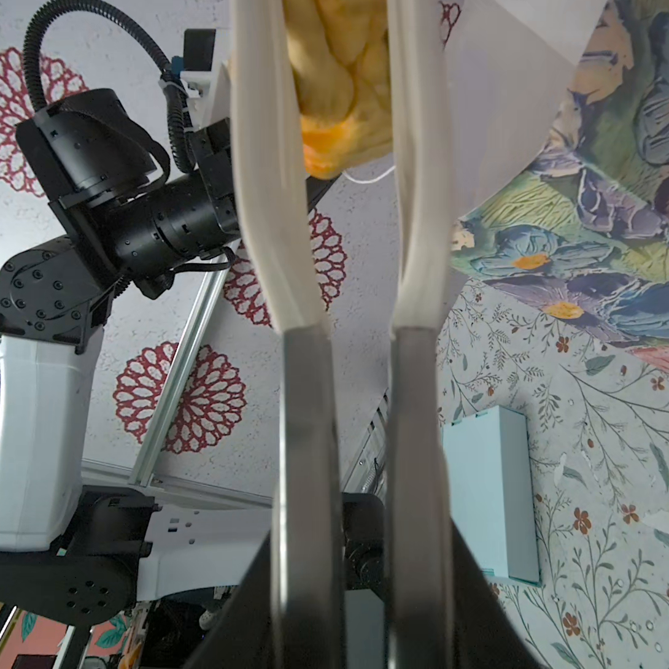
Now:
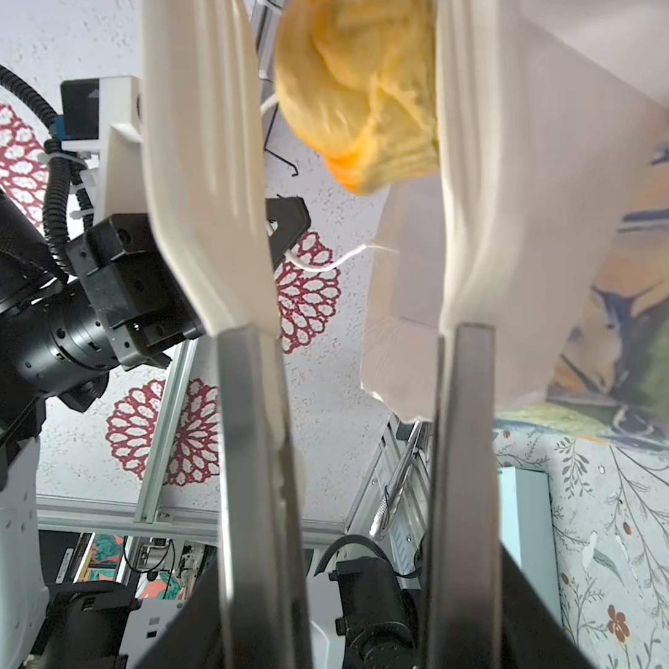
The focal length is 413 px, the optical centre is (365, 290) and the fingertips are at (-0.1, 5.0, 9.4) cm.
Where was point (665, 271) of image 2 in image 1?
[601, 83]
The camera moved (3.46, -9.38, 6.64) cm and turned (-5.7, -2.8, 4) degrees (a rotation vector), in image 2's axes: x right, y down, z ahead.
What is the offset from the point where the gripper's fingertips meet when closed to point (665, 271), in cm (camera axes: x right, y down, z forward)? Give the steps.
Match in image 1: (601, 83)
Lens distortion: small, but non-square pixels can throw off triangulation
Depth by eye ≈ 8.1 cm
Right of the camera = (x - centre x) * depth / focal length = (665 - 365) * 8.1 / 413 = 5.9 cm
Down from the camera = (y - centre y) * depth / focal length = (271 - 290) * 8.1 / 413 = -0.4 cm
Offset = (right, down, depth) - fingertips = (5.9, -0.4, 8.1) - (-0.1, 5.0, 9.4) = (6.0, -5.4, -1.3) cm
Between the fingers? no
